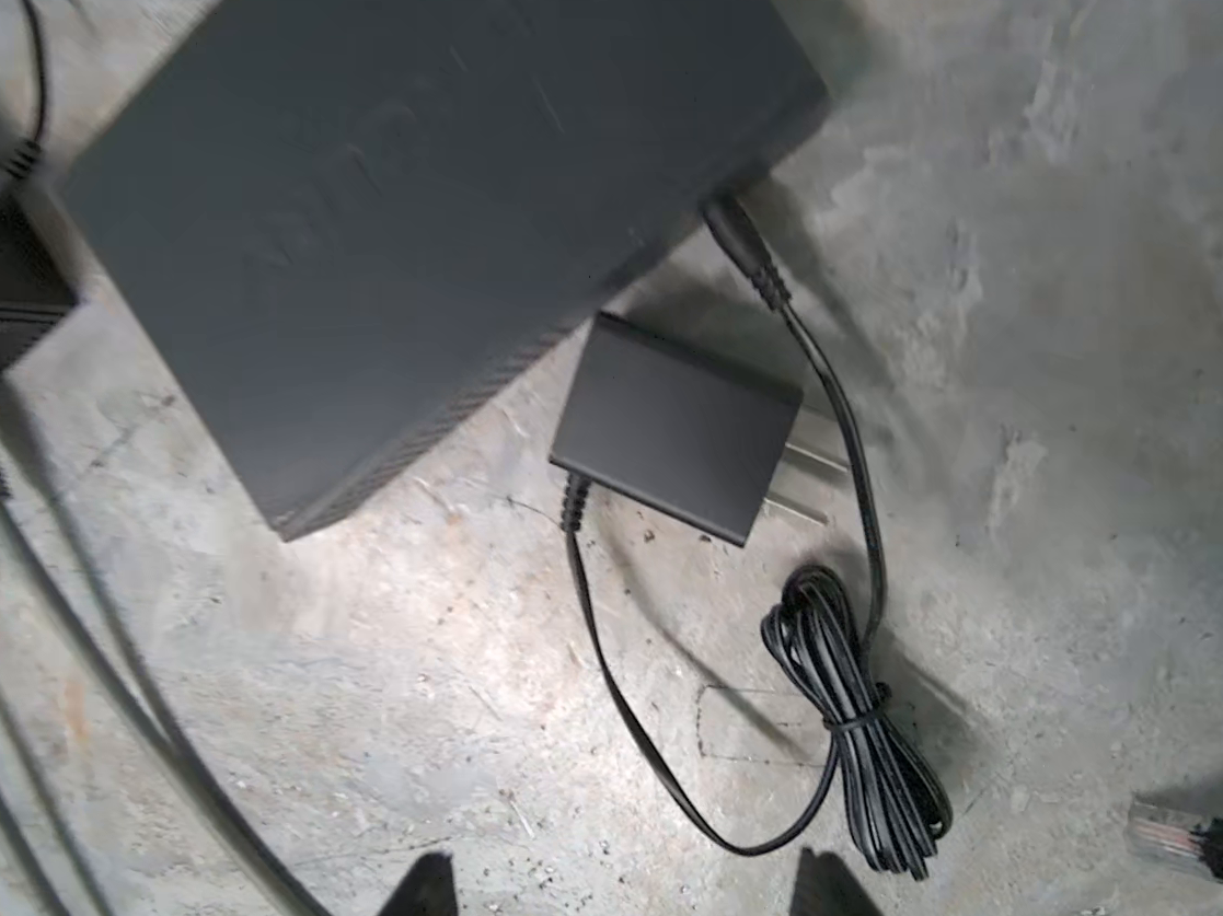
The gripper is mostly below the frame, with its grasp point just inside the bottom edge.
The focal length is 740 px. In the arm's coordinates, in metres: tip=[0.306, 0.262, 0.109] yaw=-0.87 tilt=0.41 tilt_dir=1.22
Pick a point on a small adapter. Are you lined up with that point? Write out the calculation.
Small adapter: pixel (676, 425)
Where the gripper would land: (696, 632)
Offset right in the picture ≈ -0.002 m
Offset up in the picture ≈ 0.052 m
Picture right, in the arm's axes = (cos(yaw), sin(yaw)) = (cos(-0.87), sin(-0.87)) = (0.645, -0.764)
Picture up, in the arm's axes = (-sin(yaw), cos(yaw)) = (0.764, 0.645)
Move = offset right × picture right + offset up × picture up = -0.002 × (0.645, -0.764) + 0.052 × (0.764, 0.645) = (0.038, 0.035) m
New position = tip + move = (0.306, 0.262) + (0.038, 0.035) = (0.344, 0.297) m
Distance to move = √(0.038² + 0.035²) = 0.052 m
Lined up (within 0.02 m)? 0.052 ≥ 0.02, so no
